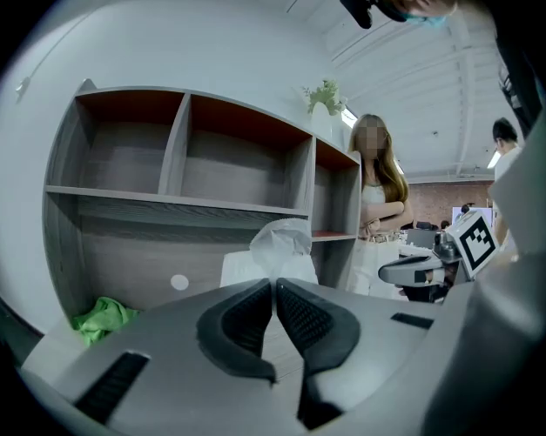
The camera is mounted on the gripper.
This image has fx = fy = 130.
1. From this vantage point, how far off is the point at 237,136? Tell me briefly.
33.4 cm from the camera.
2. From this vantage point, how far off is the point at 287,106? Tell me briefly.
41.3 cm from the camera.
3. From this vantage point, how far off is the point at 353,224? Tell me briefly.
44.8 cm from the camera.
4. From this vantage point, how far off is the point at 251,182? Tell me briefly.
37.5 cm from the camera.
5. From this vantage point, how far off is the point at 321,169? Tell me briefly.
50.4 cm from the camera.
6. From this vantage point, how far off is the point at 205,170? Tell me briefly.
31.3 cm from the camera.
7. Depth of the point at 198,201 from the viewer? Tell me briefly.
19.7 cm.
8. How far off is the point at 251,182 from the point at 237,136? Tell me briefly.
Roughly 14.2 cm in a straight line.
